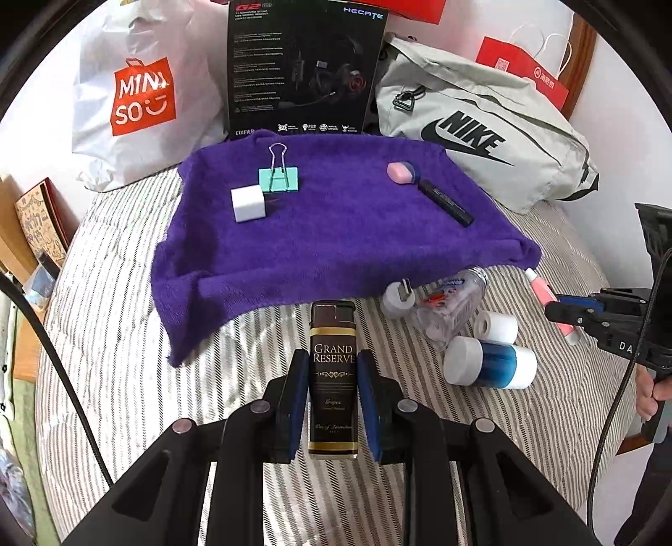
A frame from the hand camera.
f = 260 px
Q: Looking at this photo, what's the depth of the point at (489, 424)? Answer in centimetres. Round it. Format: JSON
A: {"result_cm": 6}
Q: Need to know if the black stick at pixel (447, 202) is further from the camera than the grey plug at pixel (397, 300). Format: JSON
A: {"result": true}
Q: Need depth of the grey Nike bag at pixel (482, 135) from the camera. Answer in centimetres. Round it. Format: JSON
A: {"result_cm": 27}
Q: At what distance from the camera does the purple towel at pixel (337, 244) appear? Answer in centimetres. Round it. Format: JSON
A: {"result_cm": 23}
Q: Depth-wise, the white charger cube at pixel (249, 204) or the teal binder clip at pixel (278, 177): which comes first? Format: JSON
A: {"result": "white charger cube"}
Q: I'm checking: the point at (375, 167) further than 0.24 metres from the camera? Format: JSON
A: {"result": true}
